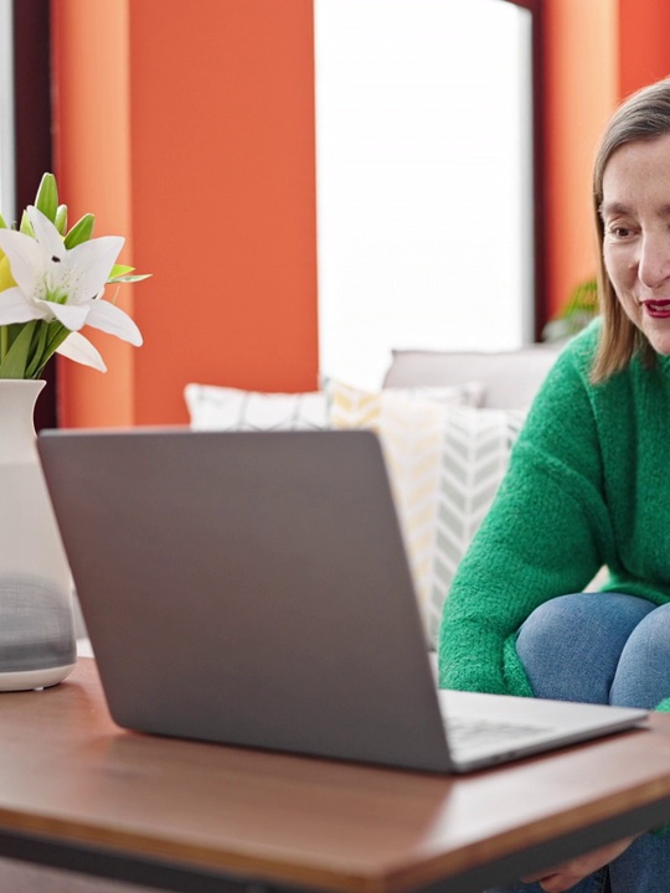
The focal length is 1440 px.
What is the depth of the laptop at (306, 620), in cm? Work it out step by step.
Opposite edges: (106, 704), (646, 715)
True span ≈ 30.2 cm
Span in the image = √((646 - 106)² + (715 - 704)²) = 540 px
Depth = focal length × true span / span in the image = 1440 × 30.2 / 540 = 80.5 cm
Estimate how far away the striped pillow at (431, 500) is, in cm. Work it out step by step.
Opposite edges: (431, 388), (431, 650)
True span ≈ 36.7 cm
Span in the image = 650 - 388 = 262 px
Depth = focal length × true span / span in the image = 1440 × 36.7 / 262 = 201.7 cm
